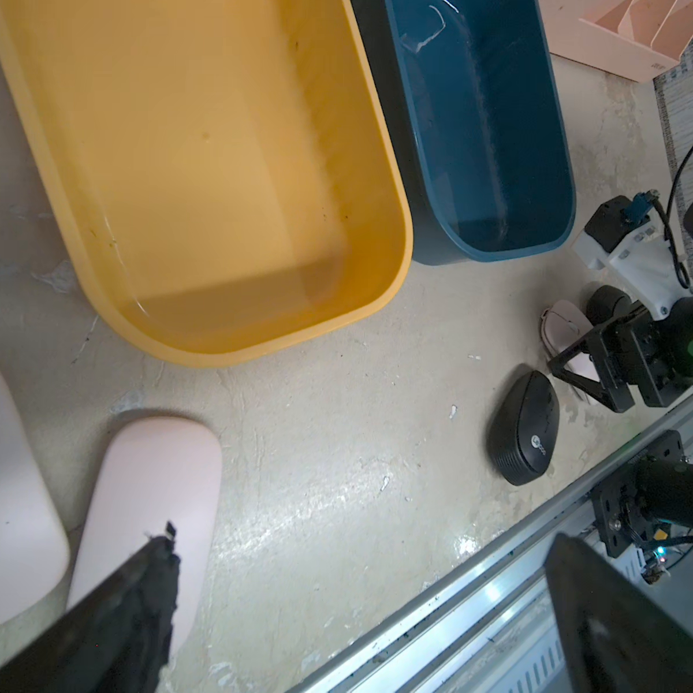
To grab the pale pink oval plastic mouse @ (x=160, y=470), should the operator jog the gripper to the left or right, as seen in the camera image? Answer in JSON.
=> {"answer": "left"}
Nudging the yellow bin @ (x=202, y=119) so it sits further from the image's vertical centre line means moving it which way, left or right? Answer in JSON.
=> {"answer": "left"}
